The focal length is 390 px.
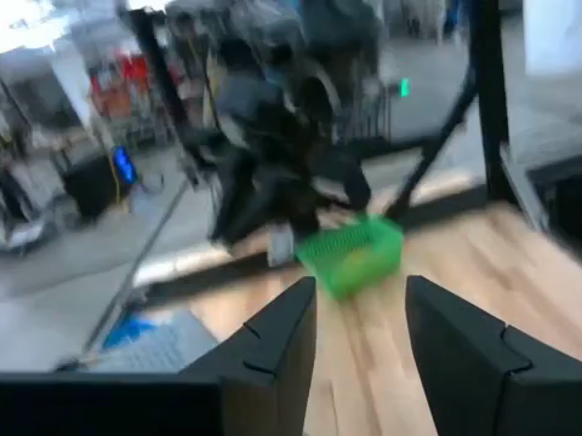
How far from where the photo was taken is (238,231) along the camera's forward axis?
1.088 feet

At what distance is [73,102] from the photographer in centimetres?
499.0

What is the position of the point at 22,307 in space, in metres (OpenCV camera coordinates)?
(-2.072, 0.693, 3.218)

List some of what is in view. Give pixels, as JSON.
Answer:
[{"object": "green bin", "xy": [353, 252]}]

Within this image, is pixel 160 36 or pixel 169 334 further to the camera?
pixel 160 36

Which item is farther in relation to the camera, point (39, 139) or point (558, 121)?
point (39, 139)

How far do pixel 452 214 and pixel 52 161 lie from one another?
17.526 feet

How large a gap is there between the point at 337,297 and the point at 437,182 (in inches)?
15.11

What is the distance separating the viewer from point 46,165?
16.261ft

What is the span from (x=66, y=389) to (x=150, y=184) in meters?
5.228

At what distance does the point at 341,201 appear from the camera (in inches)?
12.78

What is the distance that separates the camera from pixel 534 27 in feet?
11.735

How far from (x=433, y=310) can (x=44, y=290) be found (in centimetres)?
393.0

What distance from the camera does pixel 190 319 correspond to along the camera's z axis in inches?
16.93

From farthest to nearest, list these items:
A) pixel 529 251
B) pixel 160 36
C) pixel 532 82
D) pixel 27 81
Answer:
pixel 27 81
pixel 532 82
pixel 160 36
pixel 529 251

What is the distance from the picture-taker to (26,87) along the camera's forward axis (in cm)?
477.6

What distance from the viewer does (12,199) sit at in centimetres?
457.2

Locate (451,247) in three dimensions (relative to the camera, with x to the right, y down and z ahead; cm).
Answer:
(26.3, 4.8, 61.9)
